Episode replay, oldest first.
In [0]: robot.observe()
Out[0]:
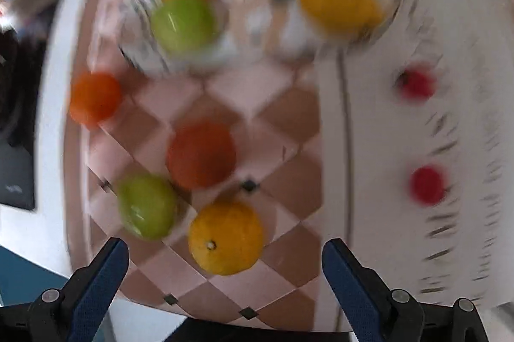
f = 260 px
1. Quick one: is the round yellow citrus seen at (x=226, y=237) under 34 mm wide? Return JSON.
{"value": false}
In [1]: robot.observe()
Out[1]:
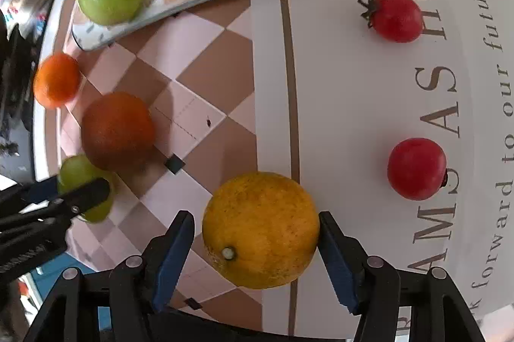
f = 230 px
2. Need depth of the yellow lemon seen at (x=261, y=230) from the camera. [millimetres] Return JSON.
{"value_mm": 90}
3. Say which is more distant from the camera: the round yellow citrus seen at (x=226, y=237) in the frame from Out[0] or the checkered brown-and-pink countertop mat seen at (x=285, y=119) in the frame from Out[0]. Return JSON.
{"value": "checkered brown-and-pink countertop mat"}
